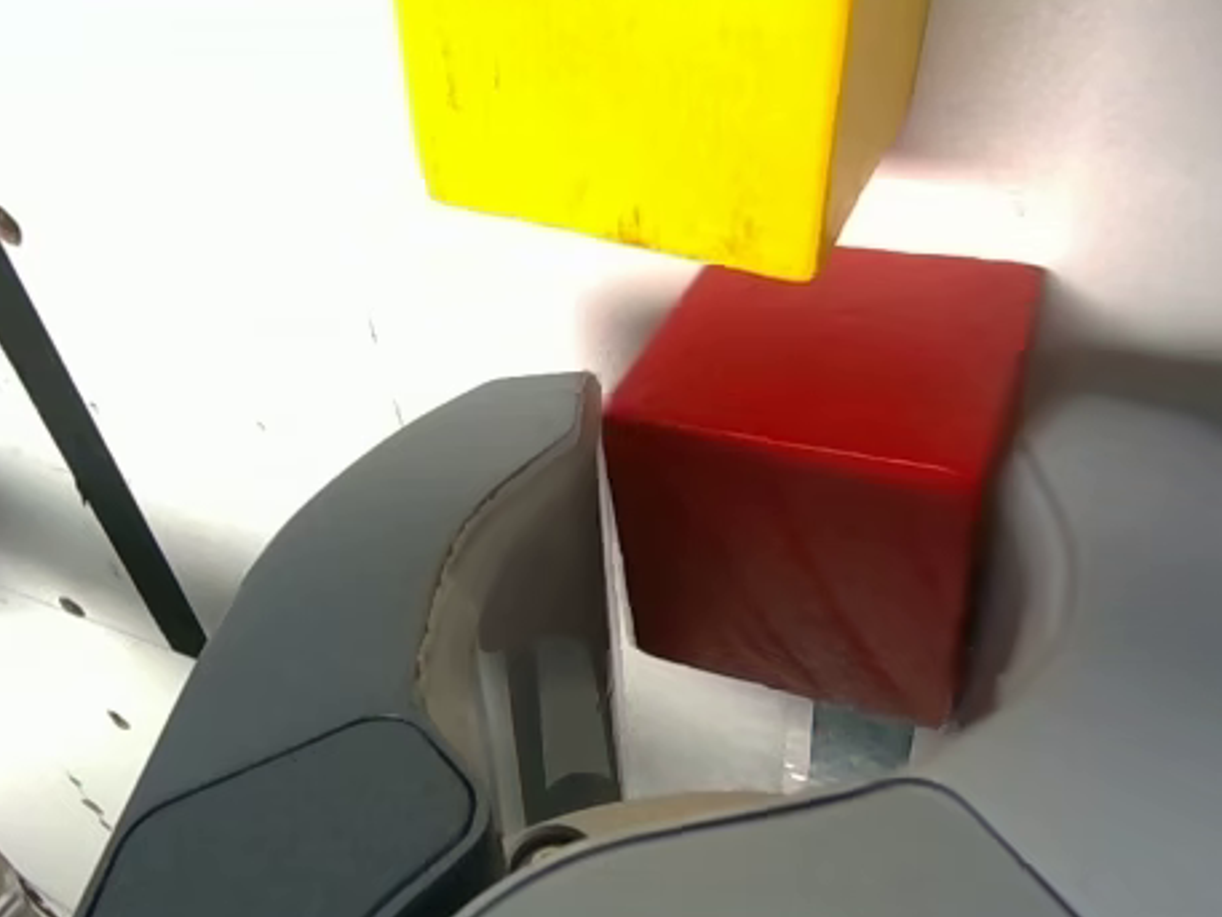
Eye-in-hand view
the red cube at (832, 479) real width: 4 cm
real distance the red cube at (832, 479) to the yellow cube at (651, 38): 4 cm
